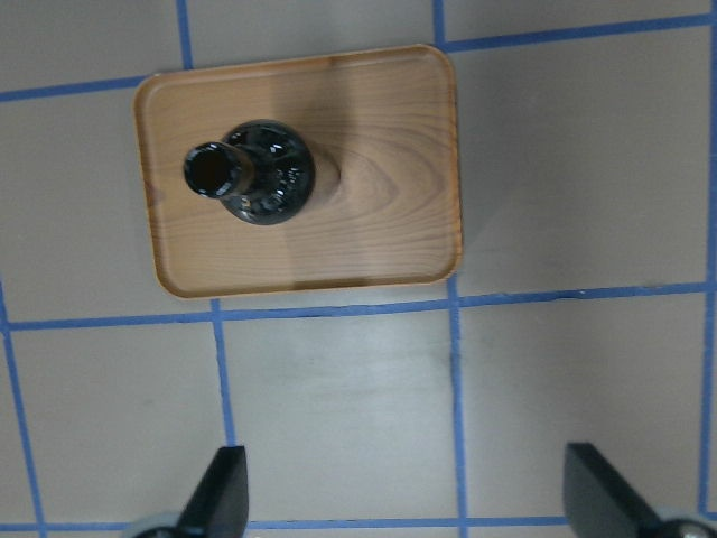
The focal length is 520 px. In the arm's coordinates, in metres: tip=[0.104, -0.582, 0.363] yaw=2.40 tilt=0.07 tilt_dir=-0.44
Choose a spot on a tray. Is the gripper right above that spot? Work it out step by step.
Tray: at (376, 109)
Going straight down, the gripper lands at: (397, 282)
Offset right in the picture ≈ -0.020 m
Offset up in the picture ≈ 0.168 m
Picture right, in the arm's axes = (cos(yaw), sin(yaw)) = (cos(2.40), sin(2.40)) = (-0.737, 0.675)
Picture up, in the arm's axes = (-sin(yaw), cos(yaw)) = (-0.675, -0.737)
Move = offset right * picture right + offset up * picture up = -0.020 * (-0.737, 0.675) + 0.168 * (-0.675, -0.737) = (-0.099, -0.137) m
Goal = tip + move = (0.104, -0.582) + (-0.099, -0.137) = (0.005, -0.719) m
Length of the move = sqrt((-0.099)^2 + (-0.137)^2) = 0.169 m
Lined up (within 0.02 m)? 0.169 >= 0.02, so no
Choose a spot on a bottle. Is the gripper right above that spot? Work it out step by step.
Bottle: at (260, 170)
Going straight down, the gripper lands at: (397, 282)
Offset right in the picture ≈ -0.093 m
Offset up in the picture ≈ 0.100 m
Picture right, in the arm's axes = (cos(yaw), sin(yaw)) = (cos(2.40), sin(2.40)) = (-0.737, 0.675)
Picture up, in the arm's axes = (-sin(yaw), cos(yaw)) = (-0.675, -0.737)
Move = offset right * picture right + offset up * picture up = -0.093 * (-0.737, 0.675) + 0.100 * (-0.675, -0.737) = (0.001, -0.136) m
Goal = tip + move = (0.104, -0.582) + (0.001, -0.136) = (0.105, -0.718) m
Length of the move = sqrt(0.001^2 + (-0.136)^2) = 0.136 m
Lined up (within 0.02 m)? 0.136 >= 0.02, so no
